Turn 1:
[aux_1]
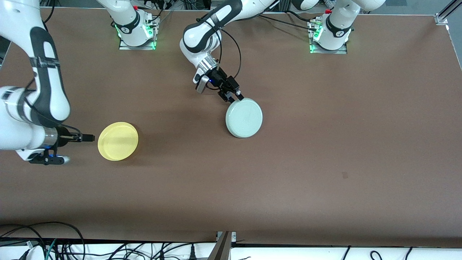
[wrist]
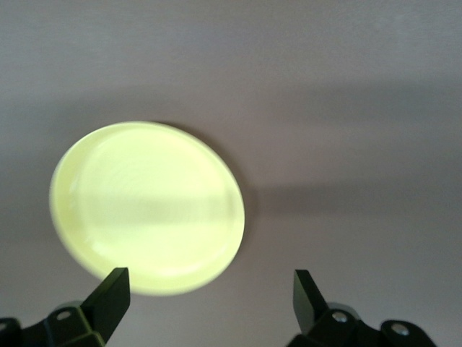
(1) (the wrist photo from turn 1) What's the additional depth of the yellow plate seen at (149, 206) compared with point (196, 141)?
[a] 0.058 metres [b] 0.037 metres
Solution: b
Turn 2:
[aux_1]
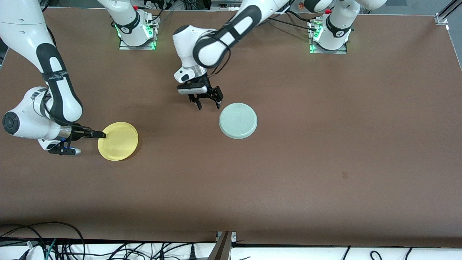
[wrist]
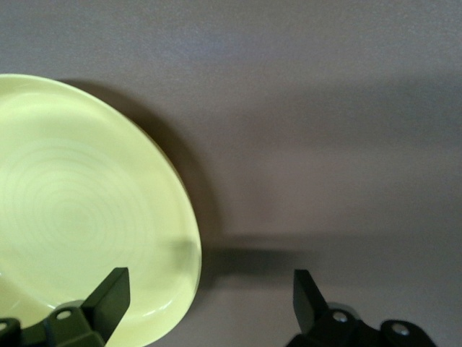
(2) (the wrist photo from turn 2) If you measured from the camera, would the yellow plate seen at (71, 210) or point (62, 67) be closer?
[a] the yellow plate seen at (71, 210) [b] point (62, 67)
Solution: b
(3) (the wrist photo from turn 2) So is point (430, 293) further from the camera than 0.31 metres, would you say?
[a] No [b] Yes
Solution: a
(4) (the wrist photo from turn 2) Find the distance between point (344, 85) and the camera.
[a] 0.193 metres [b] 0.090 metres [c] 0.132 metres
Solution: c
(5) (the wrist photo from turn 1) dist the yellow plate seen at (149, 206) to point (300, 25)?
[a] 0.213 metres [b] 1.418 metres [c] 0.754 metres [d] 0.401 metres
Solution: a
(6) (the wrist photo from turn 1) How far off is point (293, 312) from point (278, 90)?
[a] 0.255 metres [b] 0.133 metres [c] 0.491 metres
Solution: a
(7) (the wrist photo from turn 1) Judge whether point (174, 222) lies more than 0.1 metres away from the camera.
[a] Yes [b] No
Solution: a
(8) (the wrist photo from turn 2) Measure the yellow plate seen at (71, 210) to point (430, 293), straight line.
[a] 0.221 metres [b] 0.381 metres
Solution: a
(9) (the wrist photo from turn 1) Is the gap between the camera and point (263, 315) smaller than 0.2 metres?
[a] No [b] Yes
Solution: a
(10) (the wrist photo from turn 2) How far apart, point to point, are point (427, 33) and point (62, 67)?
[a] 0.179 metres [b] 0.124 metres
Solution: a
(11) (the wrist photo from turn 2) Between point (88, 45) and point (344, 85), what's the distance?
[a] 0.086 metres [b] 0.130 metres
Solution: b
